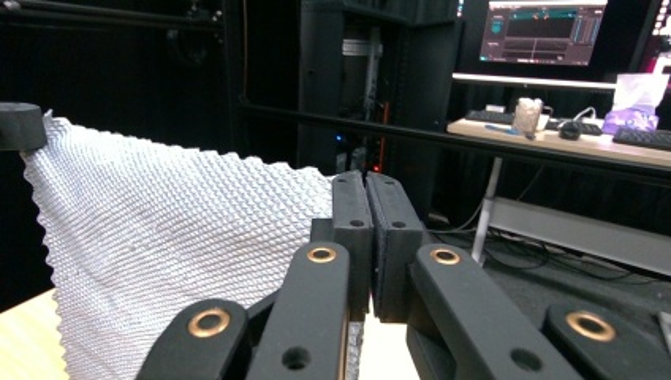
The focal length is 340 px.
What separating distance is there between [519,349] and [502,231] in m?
2.04

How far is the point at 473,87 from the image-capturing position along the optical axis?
1.77 meters

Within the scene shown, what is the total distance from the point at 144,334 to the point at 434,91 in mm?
1486

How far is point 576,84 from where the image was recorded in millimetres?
1220

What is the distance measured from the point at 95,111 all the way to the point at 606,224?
1.85 meters

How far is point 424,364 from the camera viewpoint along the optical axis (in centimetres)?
6.9

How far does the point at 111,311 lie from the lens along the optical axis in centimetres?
18.9

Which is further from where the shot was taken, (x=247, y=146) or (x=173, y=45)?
(x=247, y=146)

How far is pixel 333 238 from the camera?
0.08m

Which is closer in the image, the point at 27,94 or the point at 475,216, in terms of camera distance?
the point at 27,94

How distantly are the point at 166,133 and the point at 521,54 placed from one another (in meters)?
1.35

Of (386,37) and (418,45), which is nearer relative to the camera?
(418,45)

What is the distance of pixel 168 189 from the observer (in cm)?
16.7

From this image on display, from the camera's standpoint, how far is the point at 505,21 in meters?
1.27

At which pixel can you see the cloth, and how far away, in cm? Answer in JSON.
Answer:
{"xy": [173, 254], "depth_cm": 17.1}

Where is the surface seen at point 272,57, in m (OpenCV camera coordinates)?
(-0.255, -0.554, 1.426)

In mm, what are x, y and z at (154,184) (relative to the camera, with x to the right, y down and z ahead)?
(-88, -3, 168)

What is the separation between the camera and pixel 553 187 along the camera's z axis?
5.373ft
